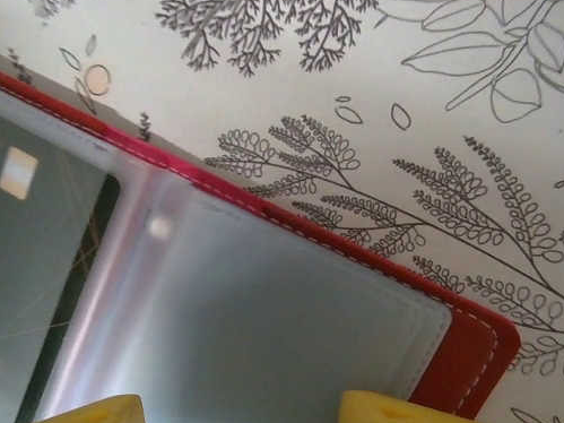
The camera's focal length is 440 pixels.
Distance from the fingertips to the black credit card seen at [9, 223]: 0.073 meters.
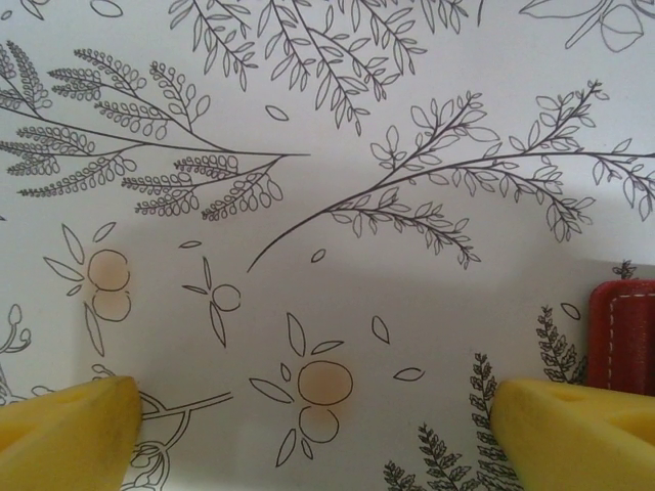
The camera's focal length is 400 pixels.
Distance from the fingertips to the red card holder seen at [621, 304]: 0.064 meters.
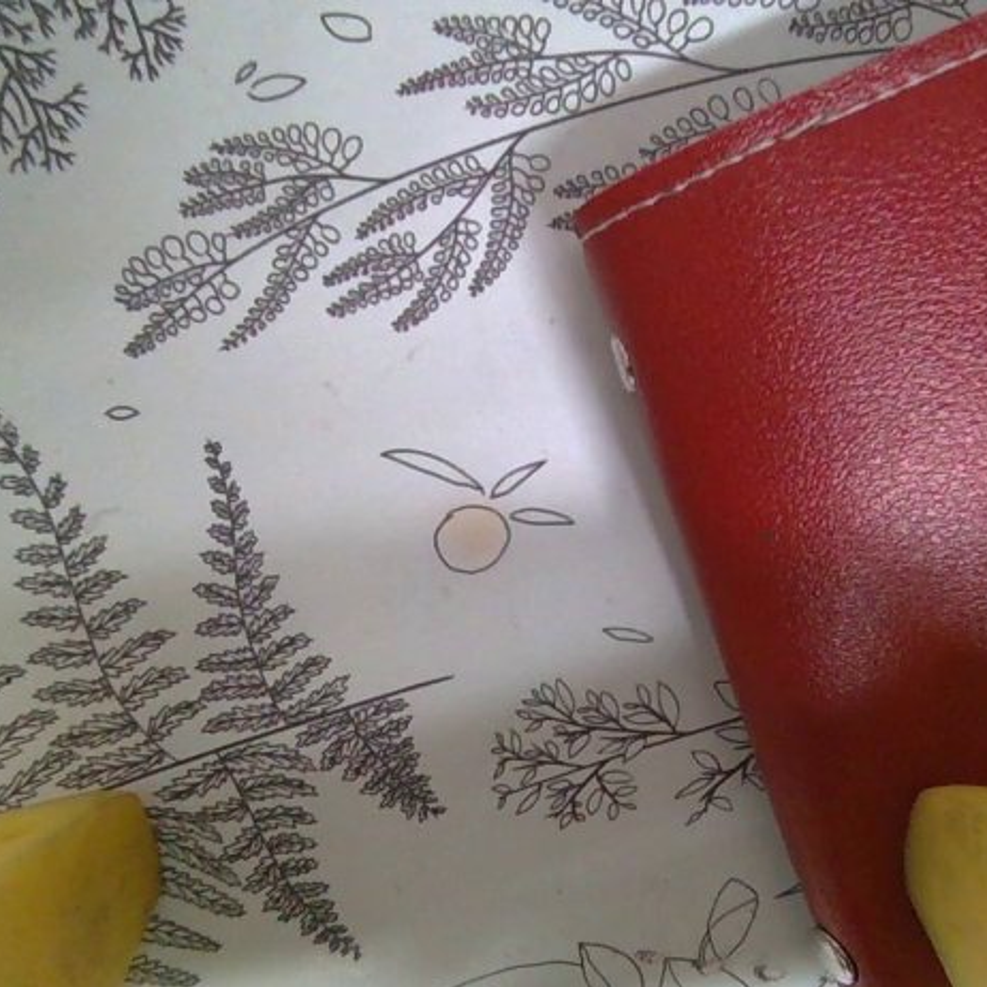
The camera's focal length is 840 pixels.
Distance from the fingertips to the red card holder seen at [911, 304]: 0.066 meters.
